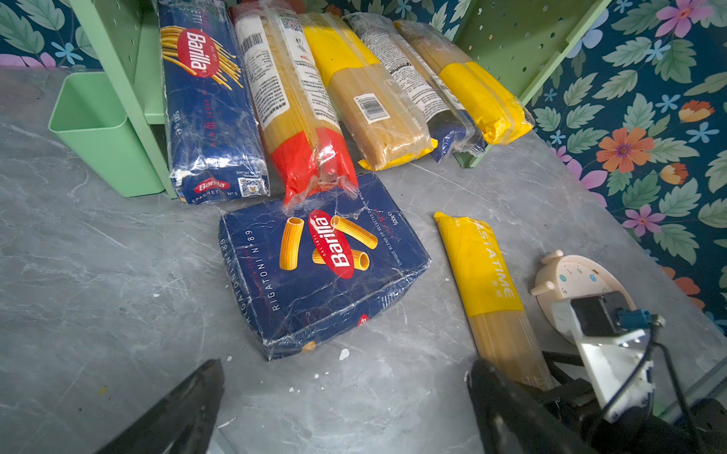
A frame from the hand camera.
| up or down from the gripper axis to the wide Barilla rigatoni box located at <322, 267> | down |
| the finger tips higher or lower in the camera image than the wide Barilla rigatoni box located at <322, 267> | lower |
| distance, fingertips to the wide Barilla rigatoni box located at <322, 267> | 0.17 m |
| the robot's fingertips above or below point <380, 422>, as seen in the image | above |
